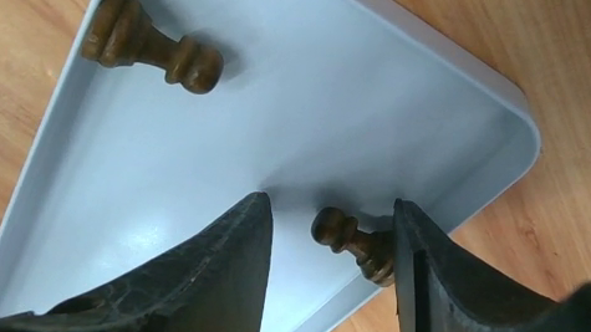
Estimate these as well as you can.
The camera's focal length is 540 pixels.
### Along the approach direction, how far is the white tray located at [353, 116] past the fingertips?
0.7 cm

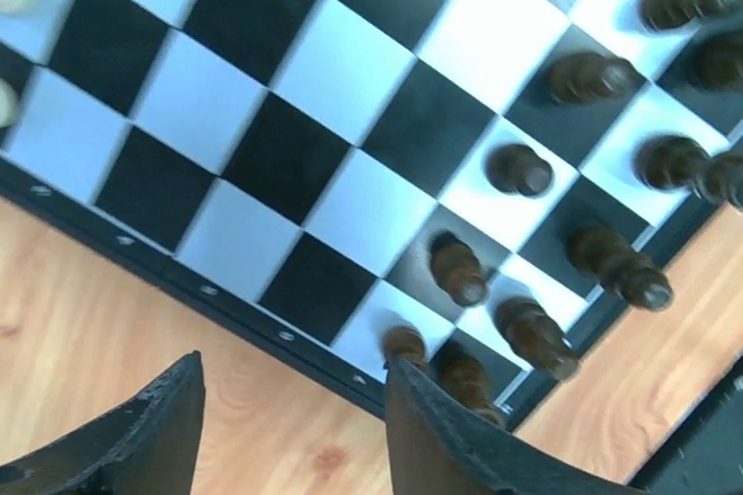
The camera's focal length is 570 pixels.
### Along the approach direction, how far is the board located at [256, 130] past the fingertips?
7.3 cm

